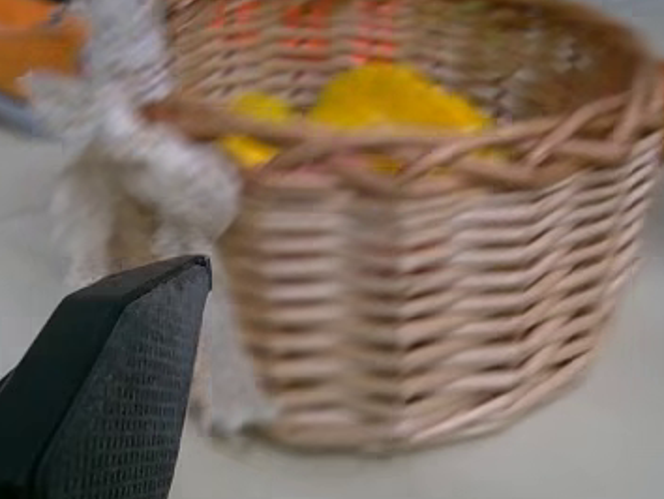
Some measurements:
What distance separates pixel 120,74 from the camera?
17.9 centimeters
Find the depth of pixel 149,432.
8.2 centimeters
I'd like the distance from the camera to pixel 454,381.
20.7 centimeters
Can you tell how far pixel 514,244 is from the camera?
18.9 centimeters
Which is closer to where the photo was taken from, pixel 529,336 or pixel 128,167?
pixel 128,167
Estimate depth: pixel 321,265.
18.4 centimeters
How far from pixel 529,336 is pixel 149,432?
15.0 centimeters
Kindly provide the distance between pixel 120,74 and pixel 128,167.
2.3 centimeters
